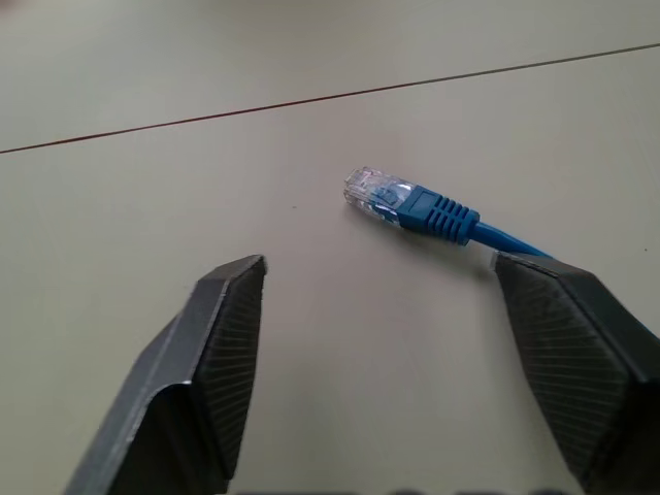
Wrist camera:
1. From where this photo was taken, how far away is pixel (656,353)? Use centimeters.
5.8
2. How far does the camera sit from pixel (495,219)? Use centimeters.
11.9
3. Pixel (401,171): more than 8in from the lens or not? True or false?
False.
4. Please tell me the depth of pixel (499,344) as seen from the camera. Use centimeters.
10.0
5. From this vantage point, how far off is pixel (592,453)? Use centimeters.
6.4
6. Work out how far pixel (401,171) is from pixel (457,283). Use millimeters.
44
